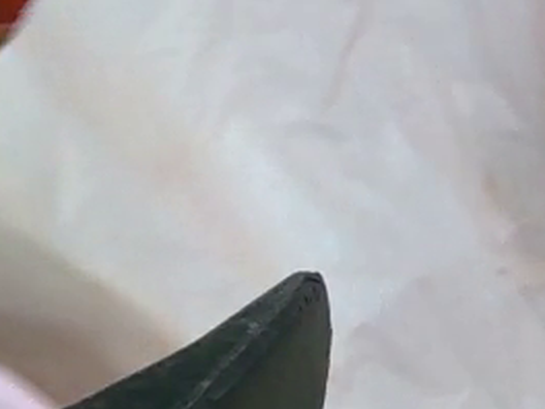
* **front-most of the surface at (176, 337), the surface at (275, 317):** the surface at (275, 317)
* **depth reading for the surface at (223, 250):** 31.5 centimetres
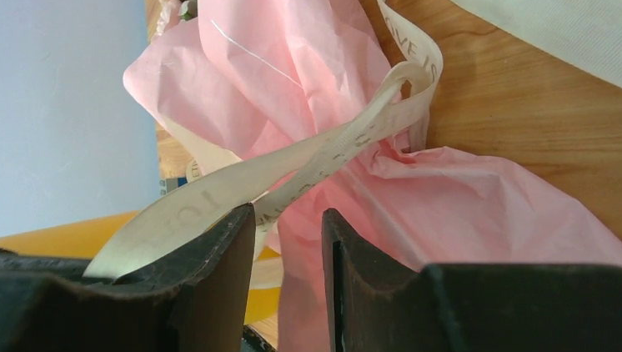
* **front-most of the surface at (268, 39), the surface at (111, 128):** the surface at (268, 39)
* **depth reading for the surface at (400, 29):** 17.0 centimetres
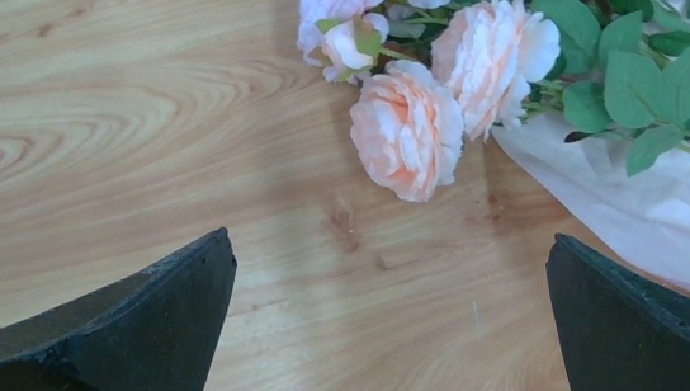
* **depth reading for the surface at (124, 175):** 32.8 centimetres
